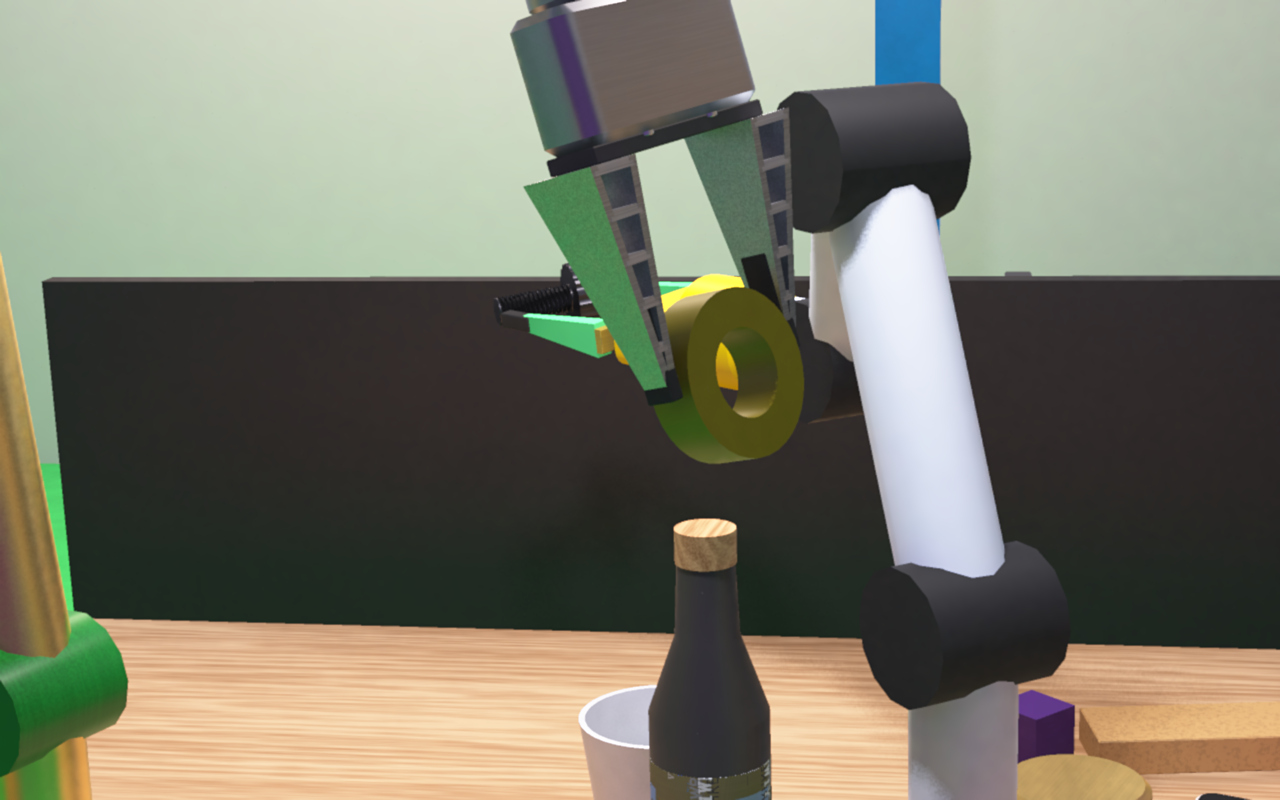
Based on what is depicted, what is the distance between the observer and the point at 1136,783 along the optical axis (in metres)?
1.16

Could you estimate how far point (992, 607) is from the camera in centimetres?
100.8

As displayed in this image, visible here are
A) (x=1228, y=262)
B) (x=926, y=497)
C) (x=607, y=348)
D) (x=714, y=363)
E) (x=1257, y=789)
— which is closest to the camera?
(x=714, y=363)

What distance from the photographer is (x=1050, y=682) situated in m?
1.41

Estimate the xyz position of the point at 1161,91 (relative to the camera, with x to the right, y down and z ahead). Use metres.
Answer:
(1.030, -0.609, 4.079)

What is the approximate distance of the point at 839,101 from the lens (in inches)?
40.42

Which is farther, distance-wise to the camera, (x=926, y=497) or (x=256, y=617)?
(x=256, y=617)

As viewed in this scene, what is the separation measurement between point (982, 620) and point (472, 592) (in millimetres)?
756

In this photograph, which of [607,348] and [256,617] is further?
[256,617]

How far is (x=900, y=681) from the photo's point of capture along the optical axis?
3.372 feet

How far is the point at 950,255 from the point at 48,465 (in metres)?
2.10

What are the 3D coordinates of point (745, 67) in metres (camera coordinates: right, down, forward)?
(0.037, -0.117, 0.729)

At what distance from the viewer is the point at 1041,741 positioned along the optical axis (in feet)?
4.13

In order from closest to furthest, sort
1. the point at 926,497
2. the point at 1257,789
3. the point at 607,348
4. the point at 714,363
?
the point at 714,363 < the point at 926,497 < the point at 1257,789 < the point at 607,348

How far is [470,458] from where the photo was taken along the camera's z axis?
5.469ft

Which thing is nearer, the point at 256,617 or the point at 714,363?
the point at 714,363

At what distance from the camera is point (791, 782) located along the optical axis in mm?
1260

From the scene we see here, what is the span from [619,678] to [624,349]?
771 mm

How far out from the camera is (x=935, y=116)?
3.417 ft

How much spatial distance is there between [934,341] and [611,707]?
0.931 ft

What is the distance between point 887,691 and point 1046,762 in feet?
0.65

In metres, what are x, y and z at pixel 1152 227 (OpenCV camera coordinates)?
(1.028, -0.346, 4.143)

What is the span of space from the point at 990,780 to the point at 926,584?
11.1 cm
